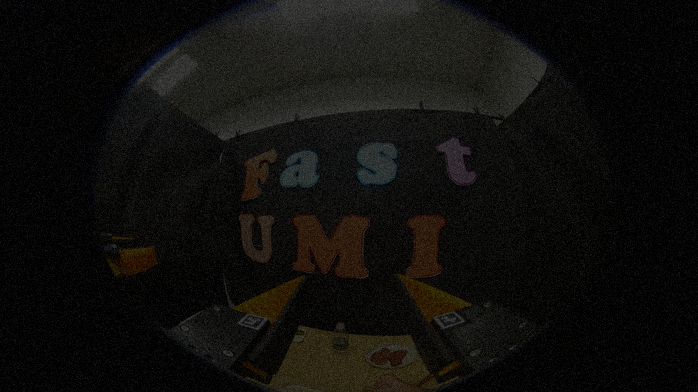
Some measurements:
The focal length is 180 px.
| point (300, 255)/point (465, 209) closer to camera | Point (465, 209). |
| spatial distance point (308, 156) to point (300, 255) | 0.560 m. |
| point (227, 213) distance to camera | 0.859 m. |
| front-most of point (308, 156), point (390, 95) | Point (308, 156). |
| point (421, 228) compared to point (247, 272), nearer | Point (421, 228). |
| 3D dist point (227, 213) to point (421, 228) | 1.056 m. |
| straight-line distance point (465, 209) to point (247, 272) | 1.168 m. |
